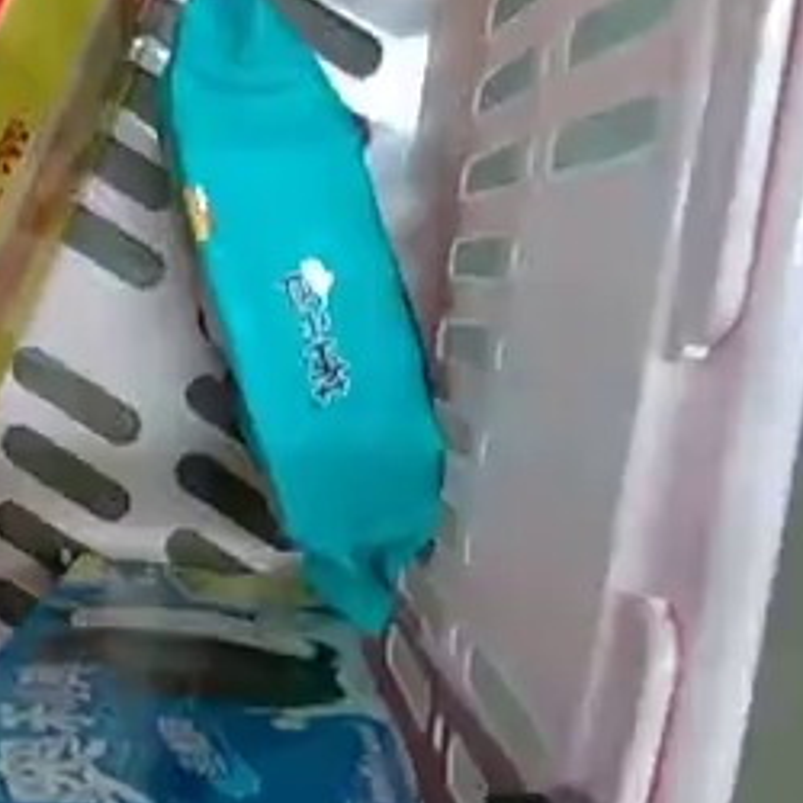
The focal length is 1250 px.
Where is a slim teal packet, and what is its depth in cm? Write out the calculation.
Position in the image: (316, 326)
Opposite edges: (212, 316), (397, 264)
Span in the image = √((397 - 212)² + (316 - 264)²) = 192 px
Actual span ≈ 3.8 cm
Depth = focal length × actual span / span in the image = 1250 × 3.8 / 192 = 24.7 cm
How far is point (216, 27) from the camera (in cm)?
23.6
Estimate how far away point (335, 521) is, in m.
0.246
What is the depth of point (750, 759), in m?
0.290
